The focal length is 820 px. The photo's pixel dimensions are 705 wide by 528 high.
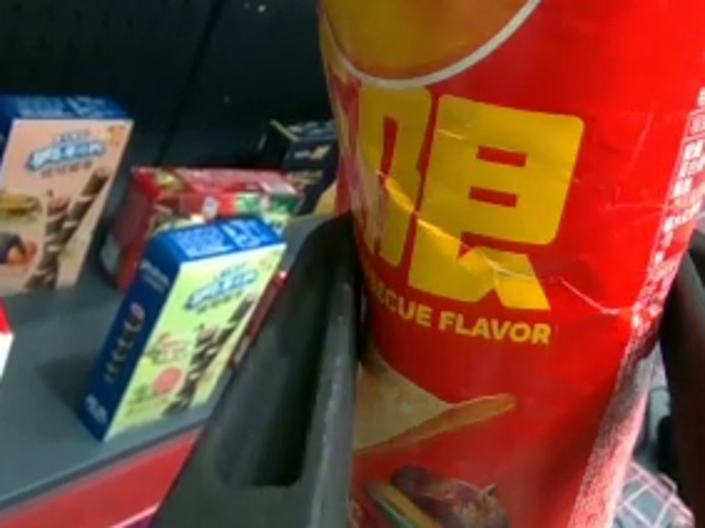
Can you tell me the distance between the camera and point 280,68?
84.6cm

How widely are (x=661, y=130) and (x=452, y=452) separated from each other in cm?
5.2

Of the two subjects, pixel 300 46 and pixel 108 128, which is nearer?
pixel 108 128

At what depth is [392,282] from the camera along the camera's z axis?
10.2 centimetres

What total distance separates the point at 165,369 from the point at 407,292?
43.2 centimetres

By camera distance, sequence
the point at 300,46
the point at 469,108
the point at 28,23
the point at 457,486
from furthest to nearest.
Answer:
the point at 300,46 > the point at 28,23 > the point at 457,486 > the point at 469,108

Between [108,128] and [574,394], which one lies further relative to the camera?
[108,128]

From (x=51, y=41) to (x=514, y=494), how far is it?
0.614 metres

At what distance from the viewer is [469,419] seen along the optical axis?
10.6cm

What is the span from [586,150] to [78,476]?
1.537 feet

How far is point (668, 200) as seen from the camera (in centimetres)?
9.0

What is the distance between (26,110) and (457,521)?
464 mm

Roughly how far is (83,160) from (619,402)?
504mm

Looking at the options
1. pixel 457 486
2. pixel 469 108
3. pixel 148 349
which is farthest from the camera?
pixel 148 349

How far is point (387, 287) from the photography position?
10.3 centimetres

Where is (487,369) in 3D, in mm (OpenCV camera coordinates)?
(17, 13, 101)

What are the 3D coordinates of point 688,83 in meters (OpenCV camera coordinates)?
(0.035, -0.019, 0.081)

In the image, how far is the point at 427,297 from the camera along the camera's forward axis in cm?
9.9

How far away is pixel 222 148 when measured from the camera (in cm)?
85.9

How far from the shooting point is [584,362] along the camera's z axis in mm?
101

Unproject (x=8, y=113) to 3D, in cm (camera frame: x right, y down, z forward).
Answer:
(-19.9, -8.8, 50.5)

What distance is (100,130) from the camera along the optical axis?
1.810ft

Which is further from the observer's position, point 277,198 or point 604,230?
point 277,198
